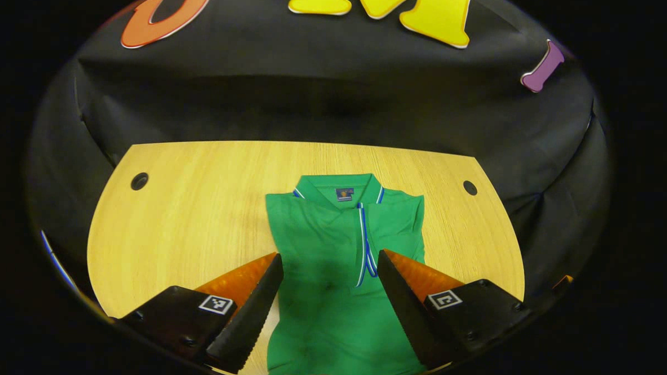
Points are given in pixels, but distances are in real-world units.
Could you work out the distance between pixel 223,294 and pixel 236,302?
1.1 cm.
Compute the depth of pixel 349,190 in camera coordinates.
30.5 cm.
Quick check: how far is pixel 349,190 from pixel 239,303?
26.2 cm.
